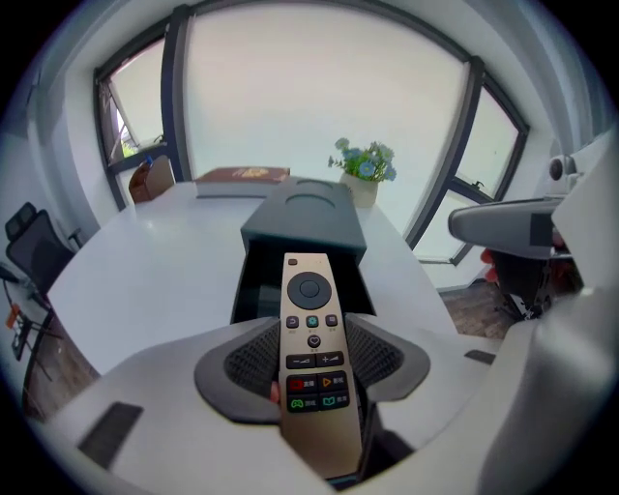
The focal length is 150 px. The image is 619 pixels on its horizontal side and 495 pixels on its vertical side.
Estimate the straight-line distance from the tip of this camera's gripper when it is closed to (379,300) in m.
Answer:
0.118

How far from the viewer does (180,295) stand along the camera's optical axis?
5.98 inches

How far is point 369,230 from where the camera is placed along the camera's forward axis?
318mm

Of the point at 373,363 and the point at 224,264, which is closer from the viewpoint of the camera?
the point at 373,363

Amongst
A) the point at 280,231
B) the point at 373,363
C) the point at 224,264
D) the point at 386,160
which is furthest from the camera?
the point at 386,160

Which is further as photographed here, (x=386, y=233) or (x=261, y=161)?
(x=261, y=161)

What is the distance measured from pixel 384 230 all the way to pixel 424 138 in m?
0.839

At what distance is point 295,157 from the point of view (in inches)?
28.85

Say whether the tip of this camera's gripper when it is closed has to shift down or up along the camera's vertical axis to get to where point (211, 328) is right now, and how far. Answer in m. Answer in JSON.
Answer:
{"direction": "down", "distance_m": 0.039}

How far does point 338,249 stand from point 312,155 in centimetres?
76.2

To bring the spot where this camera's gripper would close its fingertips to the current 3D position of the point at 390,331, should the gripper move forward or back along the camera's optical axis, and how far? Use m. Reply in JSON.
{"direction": "back", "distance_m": 0.047}

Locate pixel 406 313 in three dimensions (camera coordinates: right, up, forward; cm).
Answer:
(13.3, -9.4, 17.3)

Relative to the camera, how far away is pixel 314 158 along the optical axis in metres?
0.740

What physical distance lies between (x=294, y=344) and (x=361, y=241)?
0.129 m

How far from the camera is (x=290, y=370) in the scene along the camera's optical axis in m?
0.071

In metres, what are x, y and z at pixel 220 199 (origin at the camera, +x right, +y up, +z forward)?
(-0.251, 0.130, 0.355)

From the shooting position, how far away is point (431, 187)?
2.593ft

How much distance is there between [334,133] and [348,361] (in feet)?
2.918

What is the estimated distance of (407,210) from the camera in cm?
94.7

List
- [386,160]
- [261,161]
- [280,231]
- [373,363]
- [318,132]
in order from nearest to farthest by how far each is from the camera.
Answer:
[373,363]
[280,231]
[386,160]
[318,132]
[261,161]

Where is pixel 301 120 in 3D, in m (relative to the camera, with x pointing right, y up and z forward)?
(-0.051, 0.645, 0.608)

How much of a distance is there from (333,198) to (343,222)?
80 mm

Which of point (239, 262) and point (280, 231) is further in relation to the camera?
point (239, 262)

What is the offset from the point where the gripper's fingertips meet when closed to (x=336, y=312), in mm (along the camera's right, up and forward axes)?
(10, 7, -13)

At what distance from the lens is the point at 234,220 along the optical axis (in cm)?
28.8

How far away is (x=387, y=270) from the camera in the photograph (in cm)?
23.2

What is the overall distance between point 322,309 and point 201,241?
254 millimetres
